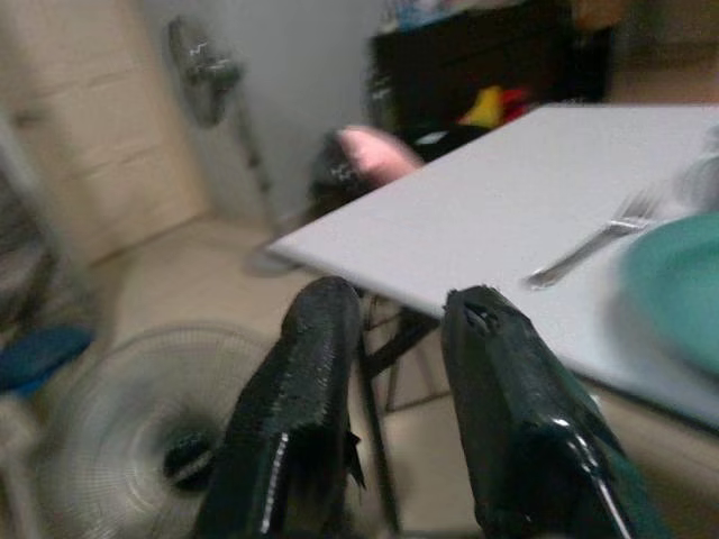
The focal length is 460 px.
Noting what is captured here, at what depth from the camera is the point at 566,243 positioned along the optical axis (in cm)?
43.3

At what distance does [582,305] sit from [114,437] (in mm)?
715

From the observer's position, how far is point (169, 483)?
71.0cm

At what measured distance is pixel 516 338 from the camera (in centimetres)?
7.2

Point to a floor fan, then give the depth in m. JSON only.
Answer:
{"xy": [118, 422], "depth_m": 0.727}

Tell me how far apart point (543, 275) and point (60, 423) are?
2.389 feet

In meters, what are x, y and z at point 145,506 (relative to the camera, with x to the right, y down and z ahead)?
(-0.338, 0.362, 0.698)

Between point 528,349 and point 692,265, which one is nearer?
point 528,349

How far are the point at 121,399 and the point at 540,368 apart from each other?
2.656 feet

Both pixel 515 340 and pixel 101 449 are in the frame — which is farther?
pixel 101 449

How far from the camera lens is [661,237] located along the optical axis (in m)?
0.353

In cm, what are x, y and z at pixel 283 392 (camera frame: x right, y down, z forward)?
(-1.1, 1.7, 6.3)

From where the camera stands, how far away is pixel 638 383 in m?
0.285

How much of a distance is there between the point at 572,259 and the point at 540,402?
0.383 m

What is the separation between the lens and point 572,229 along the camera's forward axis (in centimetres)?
45.0

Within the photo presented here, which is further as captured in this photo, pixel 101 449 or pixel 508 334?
pixel 101 449

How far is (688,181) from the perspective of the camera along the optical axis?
1.527 feet

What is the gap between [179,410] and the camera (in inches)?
30.06
